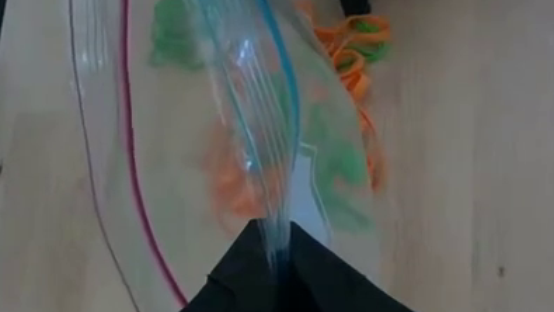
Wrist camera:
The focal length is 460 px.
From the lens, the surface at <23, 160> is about 34.9 cm away.
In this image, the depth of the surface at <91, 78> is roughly 34.9 cm.
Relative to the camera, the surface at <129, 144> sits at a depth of 33.3 cm.
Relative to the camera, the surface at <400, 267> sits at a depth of 28.4 cm.
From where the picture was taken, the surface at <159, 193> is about 32.2 cm away.
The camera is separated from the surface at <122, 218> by 32.4 cm.
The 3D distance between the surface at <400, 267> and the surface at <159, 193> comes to 16.9 cm.
